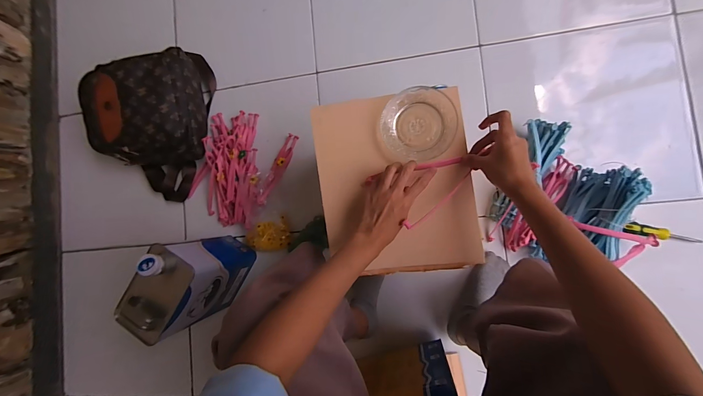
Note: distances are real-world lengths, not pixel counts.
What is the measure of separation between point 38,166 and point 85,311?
0.41 meters

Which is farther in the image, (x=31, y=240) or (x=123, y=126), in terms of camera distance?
(x=31, y=240)

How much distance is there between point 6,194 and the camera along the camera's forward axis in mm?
750

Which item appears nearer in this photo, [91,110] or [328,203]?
[328,203]

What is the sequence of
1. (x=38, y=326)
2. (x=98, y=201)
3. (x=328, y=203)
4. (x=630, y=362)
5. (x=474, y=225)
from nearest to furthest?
1. (x=630, y=362)
2. (x=474, y=225)
3. (x=328, y=203)
4. (x=38, y=326)
5. (x=98, y=201)

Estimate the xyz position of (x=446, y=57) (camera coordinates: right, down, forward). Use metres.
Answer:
(0.228, -0.336, 0.734)

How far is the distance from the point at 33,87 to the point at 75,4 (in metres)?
0.27

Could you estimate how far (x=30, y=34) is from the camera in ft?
2.74

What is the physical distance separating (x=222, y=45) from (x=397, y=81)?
476 millimetres

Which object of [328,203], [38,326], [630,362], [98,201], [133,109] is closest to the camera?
[630,362]

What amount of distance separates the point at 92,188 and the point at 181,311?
1.972 feet

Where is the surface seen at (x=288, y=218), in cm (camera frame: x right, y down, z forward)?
(-15.8, 5.1, 76.5)

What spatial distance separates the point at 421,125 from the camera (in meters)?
0.48

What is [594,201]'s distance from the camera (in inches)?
24.09

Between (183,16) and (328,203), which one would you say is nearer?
(328,203)

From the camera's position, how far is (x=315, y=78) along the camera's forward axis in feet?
2.51

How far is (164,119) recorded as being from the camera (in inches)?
27.17

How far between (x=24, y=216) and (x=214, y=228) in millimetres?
481

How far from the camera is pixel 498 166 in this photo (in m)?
0.40

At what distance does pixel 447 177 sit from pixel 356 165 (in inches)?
5.74

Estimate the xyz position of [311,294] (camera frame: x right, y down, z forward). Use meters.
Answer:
(-0.045, 0.107, 0.343)

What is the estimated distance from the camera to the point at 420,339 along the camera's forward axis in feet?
2.24

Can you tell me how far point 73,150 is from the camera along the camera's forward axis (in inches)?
34.93
